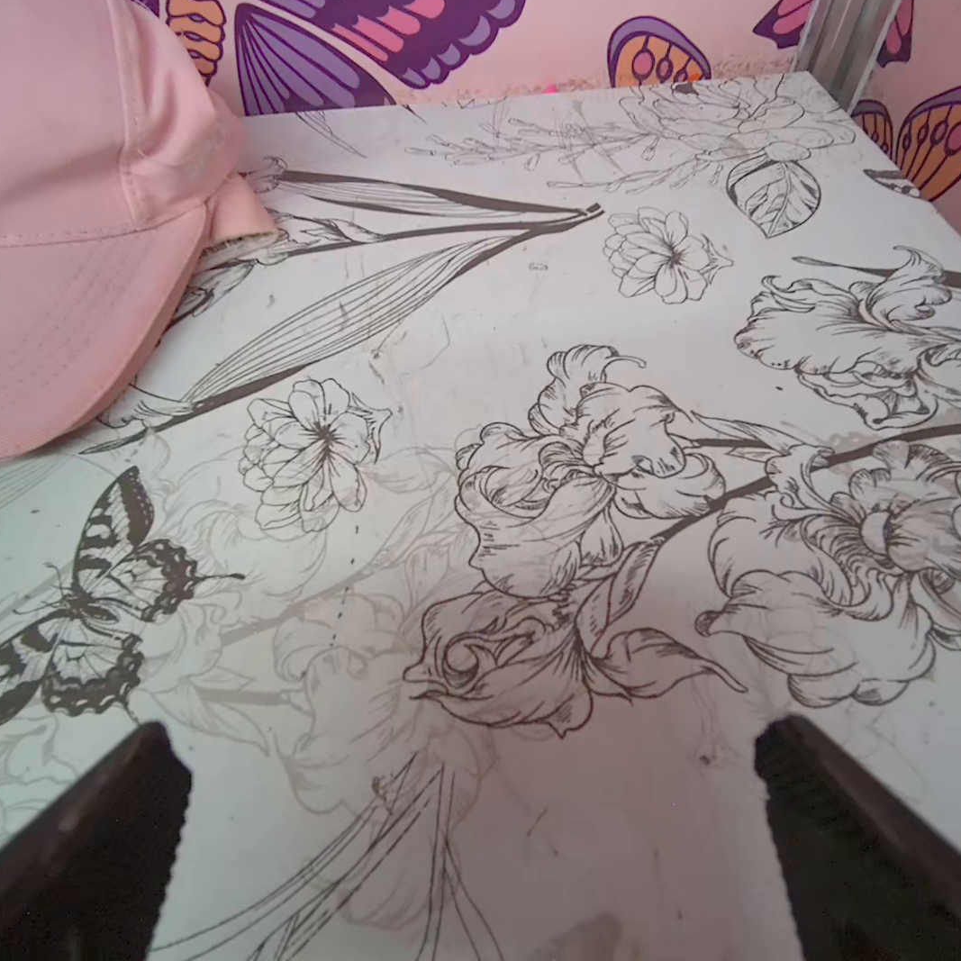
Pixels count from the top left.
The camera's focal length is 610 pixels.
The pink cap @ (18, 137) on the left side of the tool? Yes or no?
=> Yes.
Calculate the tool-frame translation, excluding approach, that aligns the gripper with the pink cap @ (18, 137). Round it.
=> Left by 6 inches / up by 3 inches.
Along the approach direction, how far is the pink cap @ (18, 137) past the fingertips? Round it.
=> Approx. 7 inches.
